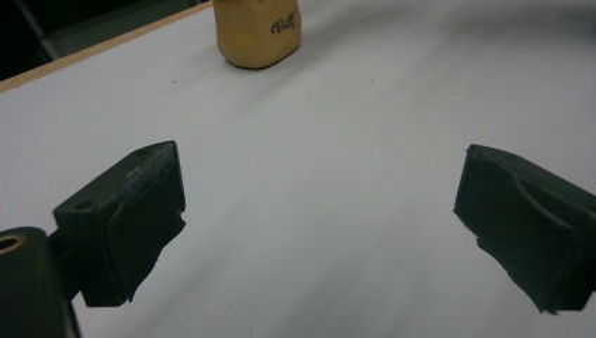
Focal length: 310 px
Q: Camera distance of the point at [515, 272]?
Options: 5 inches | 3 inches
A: 3 inches
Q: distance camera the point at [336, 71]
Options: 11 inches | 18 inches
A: 11 inches
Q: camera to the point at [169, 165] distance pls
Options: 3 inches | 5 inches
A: 3 inches
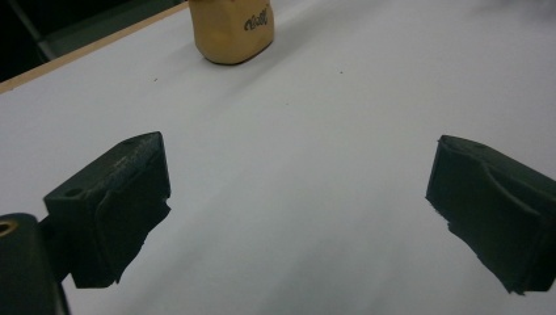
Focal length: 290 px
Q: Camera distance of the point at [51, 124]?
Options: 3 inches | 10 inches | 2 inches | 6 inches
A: 10 inches
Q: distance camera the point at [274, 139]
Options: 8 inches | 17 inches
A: 8 inches
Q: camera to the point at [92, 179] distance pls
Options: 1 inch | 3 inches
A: 3 inches
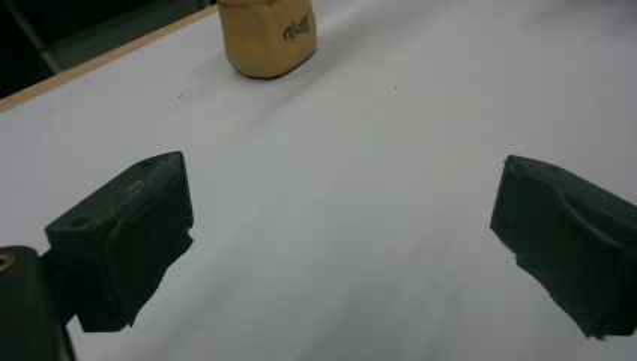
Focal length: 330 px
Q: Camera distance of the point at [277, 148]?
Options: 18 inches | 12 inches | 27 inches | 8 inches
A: 8 inches
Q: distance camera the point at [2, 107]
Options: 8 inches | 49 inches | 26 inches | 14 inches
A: 14 inches
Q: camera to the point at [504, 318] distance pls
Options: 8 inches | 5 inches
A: 5 inches
